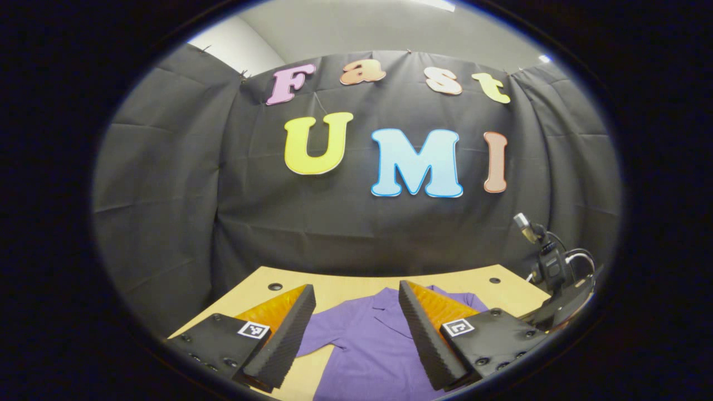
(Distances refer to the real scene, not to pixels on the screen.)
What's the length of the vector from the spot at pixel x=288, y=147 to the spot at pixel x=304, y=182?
23.7 centimetres
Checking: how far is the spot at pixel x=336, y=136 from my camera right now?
77.6 centimetres
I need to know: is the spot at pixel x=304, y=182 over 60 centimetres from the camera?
yes
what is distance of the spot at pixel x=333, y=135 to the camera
77.8 centimetres
